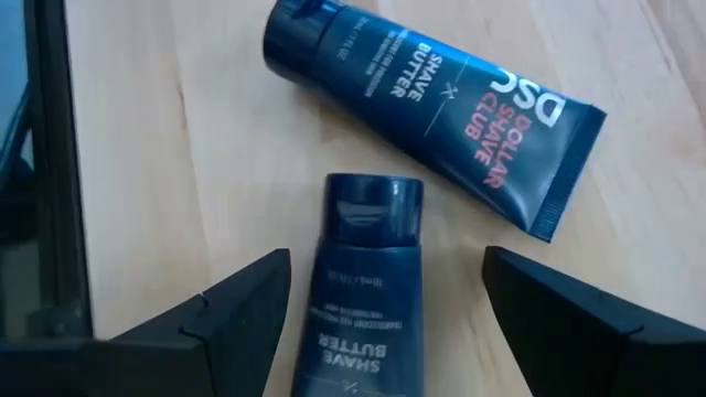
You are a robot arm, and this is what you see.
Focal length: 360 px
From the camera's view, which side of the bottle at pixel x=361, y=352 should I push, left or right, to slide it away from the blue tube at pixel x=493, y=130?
right
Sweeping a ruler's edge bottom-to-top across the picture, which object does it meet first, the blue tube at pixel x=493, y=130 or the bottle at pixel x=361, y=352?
the bottle
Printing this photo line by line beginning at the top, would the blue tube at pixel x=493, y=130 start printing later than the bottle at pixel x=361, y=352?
no
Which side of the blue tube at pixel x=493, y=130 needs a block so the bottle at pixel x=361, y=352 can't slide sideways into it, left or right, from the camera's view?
left
